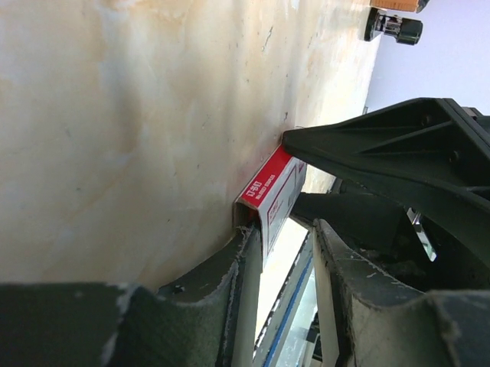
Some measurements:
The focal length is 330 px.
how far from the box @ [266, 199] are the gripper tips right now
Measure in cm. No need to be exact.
My estimate: 2cm.
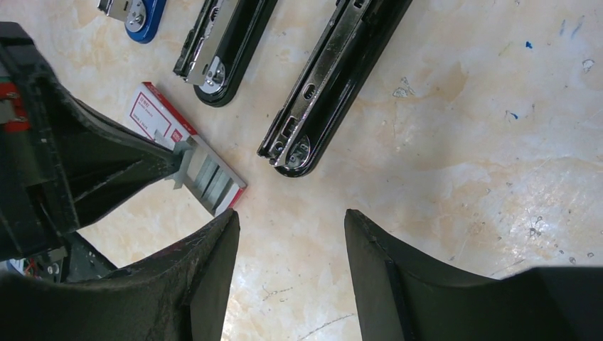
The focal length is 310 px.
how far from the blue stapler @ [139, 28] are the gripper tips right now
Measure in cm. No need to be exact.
My estimate: 23cm.
